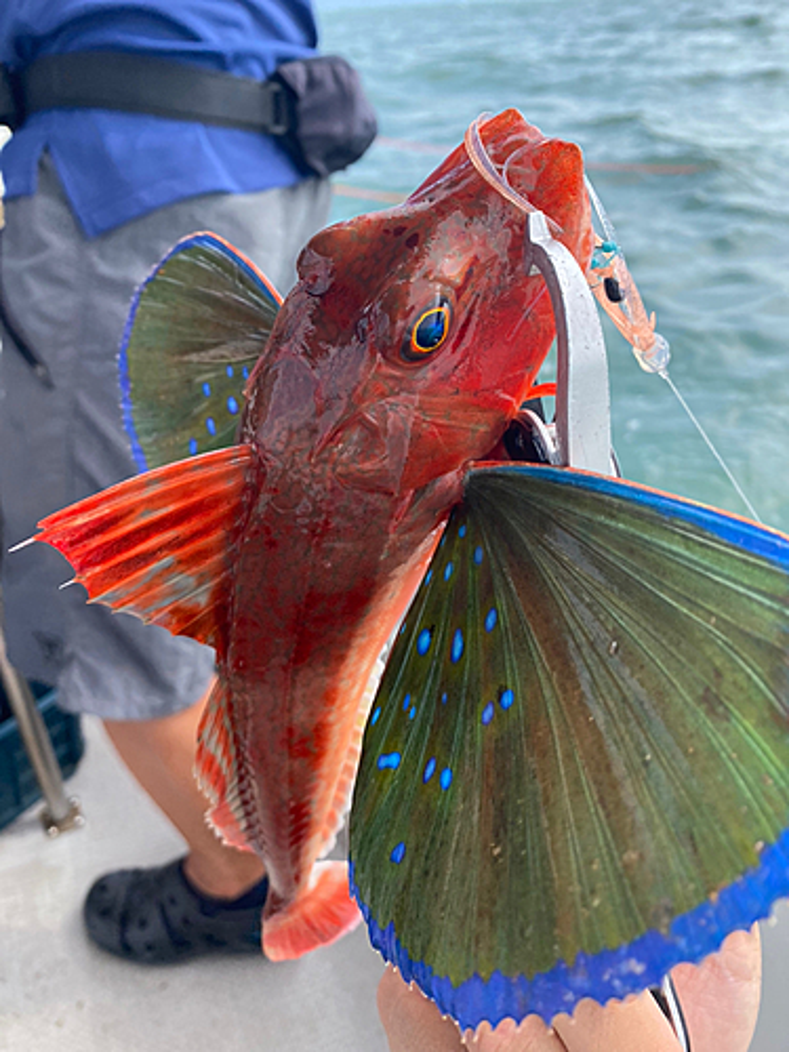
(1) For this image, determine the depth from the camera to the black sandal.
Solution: The camera is 6.1 ft from the black sandal.
